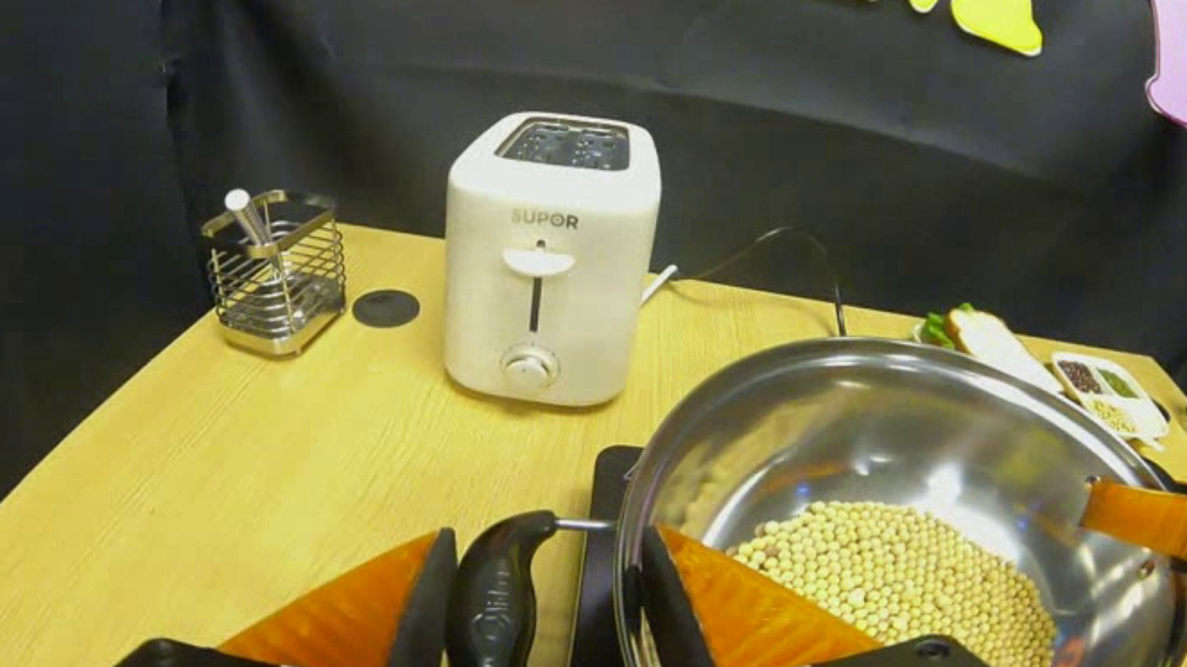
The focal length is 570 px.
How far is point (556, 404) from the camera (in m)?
0.346
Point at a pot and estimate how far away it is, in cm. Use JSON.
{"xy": [883, 420], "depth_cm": 21.5}
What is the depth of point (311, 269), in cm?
36.3
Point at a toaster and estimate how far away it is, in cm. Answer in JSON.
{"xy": [556, 183], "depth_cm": 28.8}
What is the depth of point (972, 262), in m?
0.585
